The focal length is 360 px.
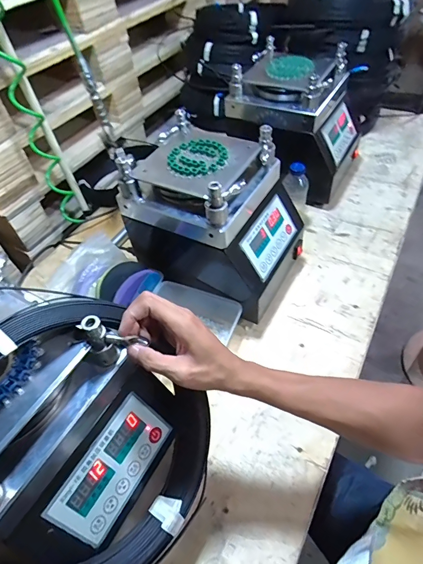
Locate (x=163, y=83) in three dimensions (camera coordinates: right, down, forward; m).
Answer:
(-0.172, -0.711, 1.287)

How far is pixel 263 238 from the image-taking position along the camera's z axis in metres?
0.650

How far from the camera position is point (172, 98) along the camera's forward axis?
1.209 metres

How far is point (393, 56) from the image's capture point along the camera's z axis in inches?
36.63

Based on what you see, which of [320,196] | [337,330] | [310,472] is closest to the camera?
[310,472]

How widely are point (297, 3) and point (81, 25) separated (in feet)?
1.867

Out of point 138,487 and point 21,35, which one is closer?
point 138,487

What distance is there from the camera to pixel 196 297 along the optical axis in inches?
27.75

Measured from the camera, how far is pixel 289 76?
2.583 ft

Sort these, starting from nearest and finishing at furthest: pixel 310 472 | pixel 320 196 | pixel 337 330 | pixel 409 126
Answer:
pixel 310 472 < pixel 337 330 < pixel 320 196 < pixel 409 126

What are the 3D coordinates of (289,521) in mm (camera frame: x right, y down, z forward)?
(109, 334, 501)

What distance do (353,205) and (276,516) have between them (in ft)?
2.367

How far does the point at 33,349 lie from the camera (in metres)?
0.392

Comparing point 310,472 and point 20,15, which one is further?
point 20,15

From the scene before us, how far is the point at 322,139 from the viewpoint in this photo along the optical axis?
0.800 m

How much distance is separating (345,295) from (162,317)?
503mm

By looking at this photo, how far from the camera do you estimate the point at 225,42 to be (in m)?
1.037

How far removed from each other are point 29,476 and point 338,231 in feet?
2.539

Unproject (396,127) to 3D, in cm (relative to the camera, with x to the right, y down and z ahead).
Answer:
(58.4, -48.7, 113.4)

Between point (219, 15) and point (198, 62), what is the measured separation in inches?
5.11

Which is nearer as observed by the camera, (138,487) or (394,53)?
(138,487)

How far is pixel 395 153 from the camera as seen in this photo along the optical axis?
104.0 centimetres

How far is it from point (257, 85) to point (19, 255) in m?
0.744
